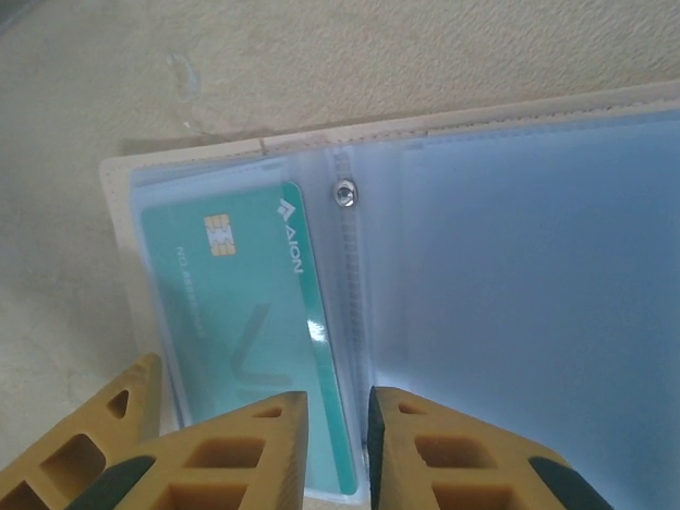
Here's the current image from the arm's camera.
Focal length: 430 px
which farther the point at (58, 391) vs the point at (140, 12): The point at (58, 391)
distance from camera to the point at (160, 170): 13 cm
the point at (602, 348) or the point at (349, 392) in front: The point at (602, 348)
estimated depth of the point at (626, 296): 8 cm
